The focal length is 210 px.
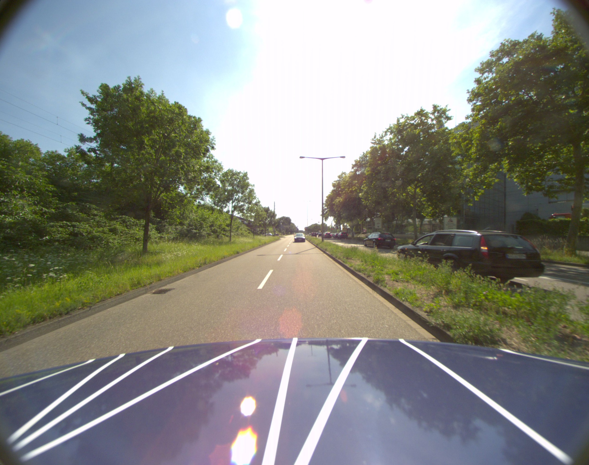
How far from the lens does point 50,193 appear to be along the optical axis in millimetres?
12159

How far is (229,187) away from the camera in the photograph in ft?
86.7

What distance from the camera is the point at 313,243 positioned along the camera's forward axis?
25.5m

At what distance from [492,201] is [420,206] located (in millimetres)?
30281

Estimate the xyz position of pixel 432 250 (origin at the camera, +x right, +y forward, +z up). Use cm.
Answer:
(477, 723, -55)

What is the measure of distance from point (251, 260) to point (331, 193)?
161 ft

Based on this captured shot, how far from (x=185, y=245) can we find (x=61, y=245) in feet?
27.0

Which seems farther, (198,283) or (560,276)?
(198,283)

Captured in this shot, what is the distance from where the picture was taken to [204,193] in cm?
1187

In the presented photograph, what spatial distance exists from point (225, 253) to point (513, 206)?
5722cm

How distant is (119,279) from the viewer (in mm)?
5988

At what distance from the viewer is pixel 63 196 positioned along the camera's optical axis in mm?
13054

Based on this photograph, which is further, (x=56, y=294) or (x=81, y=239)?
(x=81, y=239)

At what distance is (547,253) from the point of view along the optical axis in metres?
4.55

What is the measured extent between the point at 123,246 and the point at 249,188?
1493cm

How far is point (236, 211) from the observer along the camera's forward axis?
27.6 m

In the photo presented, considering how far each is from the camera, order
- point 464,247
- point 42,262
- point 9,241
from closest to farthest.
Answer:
1. point 464,247
2. point 42,262
3. point 9,241

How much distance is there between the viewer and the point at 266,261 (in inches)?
473

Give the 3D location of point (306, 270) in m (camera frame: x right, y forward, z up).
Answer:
(0.48, 8.83, -1.54)

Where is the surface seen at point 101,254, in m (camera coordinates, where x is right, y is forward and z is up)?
(-9.76, 10.37, -0.97)

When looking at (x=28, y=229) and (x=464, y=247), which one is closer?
(x=464, y=247)

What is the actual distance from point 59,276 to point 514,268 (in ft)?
38.9

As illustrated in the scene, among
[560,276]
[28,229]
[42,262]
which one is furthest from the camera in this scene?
[28,229]
